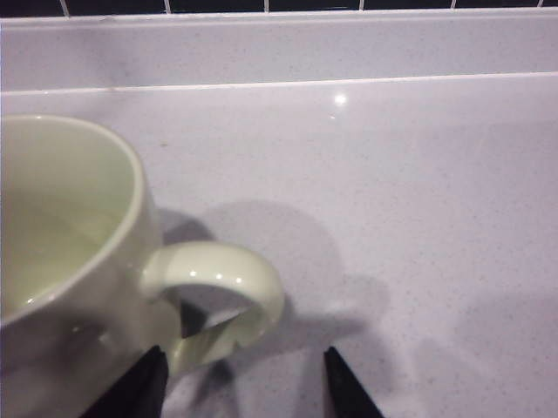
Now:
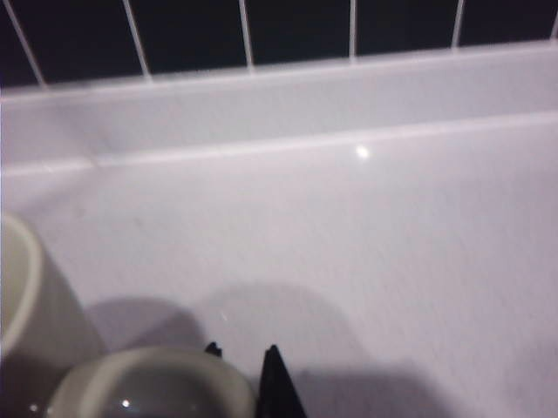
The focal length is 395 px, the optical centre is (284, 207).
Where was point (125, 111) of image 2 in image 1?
[145, 39]
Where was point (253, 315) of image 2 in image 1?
[272, 224]
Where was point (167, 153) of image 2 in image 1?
[182, 84]
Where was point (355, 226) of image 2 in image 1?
[355, 159]
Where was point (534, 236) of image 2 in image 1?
[503, 174]
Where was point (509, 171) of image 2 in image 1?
[489, 120]
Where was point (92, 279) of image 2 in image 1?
hidden
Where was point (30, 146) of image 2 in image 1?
[51, 68]
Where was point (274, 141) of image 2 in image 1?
[282, 79]
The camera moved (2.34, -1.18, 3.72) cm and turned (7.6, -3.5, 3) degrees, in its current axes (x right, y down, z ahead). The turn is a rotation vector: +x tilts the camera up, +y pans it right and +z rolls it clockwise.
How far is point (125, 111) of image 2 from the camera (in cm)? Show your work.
In image 1: (145, 39)
Lens distortion: small
Corrected for the turn = (145, 39) rotated by (-7.6, 3.5, -3) degrees = (170, 107)
Shift in x = 170 - 125 = 45 px
Pixels from centre = 170 - 284 = -114 px
Depth = (focal length * move right - pixels from centre * move ahead) / shift = (395 * 2.34 - (-114) * 3.72) / 45 = (924.3 - (-424.08)) / 45 = 1348.38 / 45 = 30.0 cm
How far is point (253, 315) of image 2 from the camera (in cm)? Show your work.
In image 1: (272, 224)
Lens distortion: small
Corrected for the turn = (272, 224) rotated by (-7.6, 3.5, -3) degrees = (298, 277)
Shift in x = 298 - 253 = 45 px
Pixels from centre = 298 - 284 = 14 px
Depth = (focal length * move right - pixels from centre * move ahead) / shift = (395 * 2.34 - 14 * 3.72) / 45 = (924.3 - 52.08) / 45 = 872.22 / 45 = 19.4 cm
